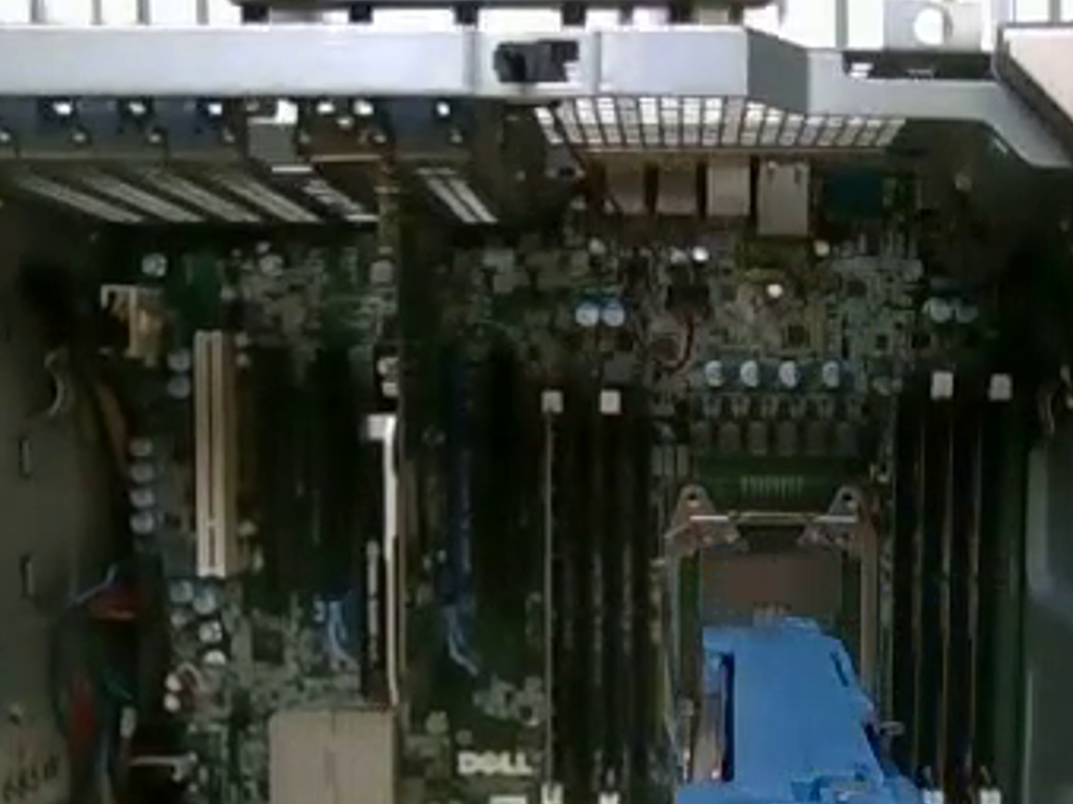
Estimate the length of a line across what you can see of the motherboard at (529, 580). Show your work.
True size ≈ 30.8 cm
Endpoints: (164, 605), (1017, 547)
Apparent size = √((1017 - 164)² + (605 - 547)²) = 855 px
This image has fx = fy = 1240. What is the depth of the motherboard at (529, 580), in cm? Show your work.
Distance = focal length × true size / apparent size = 1240 × 30.8 / 855 = 44.7 cm
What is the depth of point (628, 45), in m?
0.289
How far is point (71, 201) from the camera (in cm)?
38.8
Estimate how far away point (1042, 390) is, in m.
0.428
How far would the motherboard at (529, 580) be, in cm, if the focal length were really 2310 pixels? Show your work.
Distance = focal length × true size / apparent size = 2310 × 30.8 / 855 = 83.2 cm
